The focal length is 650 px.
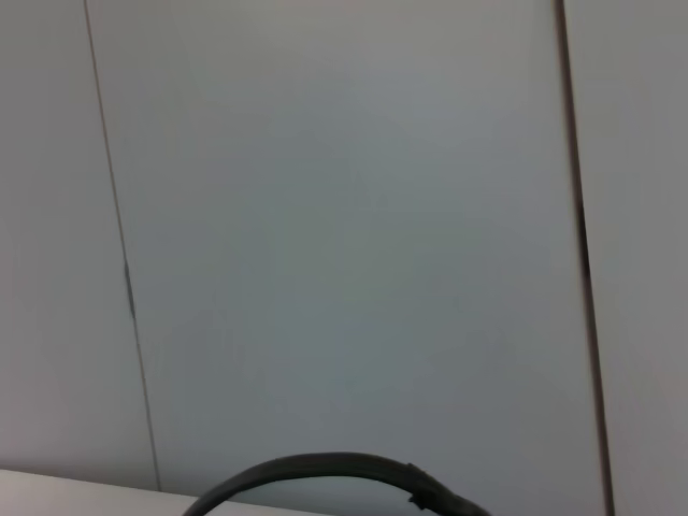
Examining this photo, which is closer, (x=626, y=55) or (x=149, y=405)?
(x=626, y=55)

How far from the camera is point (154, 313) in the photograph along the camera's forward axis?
55.7cm

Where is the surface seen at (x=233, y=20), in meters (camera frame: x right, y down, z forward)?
(-0.086, -0.174, 0.477)

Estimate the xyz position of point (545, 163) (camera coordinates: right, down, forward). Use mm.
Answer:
(116, -57, 391)

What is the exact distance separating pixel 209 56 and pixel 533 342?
0.31m

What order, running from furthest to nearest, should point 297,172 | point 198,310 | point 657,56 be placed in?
1. point 198,310
2. point 297,172
3. point 657,56

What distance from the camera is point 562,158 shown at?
0.39 meters

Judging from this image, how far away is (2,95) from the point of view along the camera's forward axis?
602mm

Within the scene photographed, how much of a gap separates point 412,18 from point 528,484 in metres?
0.31

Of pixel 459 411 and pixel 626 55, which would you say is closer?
pixel 626 55

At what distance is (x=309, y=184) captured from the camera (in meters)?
0.47

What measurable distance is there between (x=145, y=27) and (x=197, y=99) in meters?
0.07

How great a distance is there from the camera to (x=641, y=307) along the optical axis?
37.8 centimetres

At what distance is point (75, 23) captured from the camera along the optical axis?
1.803 feet

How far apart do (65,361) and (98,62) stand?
0.903 feet

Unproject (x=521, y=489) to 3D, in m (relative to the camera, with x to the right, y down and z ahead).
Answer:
(0.112, 0.151, 0.431)

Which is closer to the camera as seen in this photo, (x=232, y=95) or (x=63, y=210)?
(x=232, y=95)

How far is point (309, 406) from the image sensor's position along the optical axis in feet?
1.63

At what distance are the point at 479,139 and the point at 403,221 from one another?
7.4 cm

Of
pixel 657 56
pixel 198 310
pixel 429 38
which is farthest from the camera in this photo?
pixel 198 310

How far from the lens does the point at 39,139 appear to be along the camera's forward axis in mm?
589

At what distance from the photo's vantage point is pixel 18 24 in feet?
1.91

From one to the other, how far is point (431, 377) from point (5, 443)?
0.48m
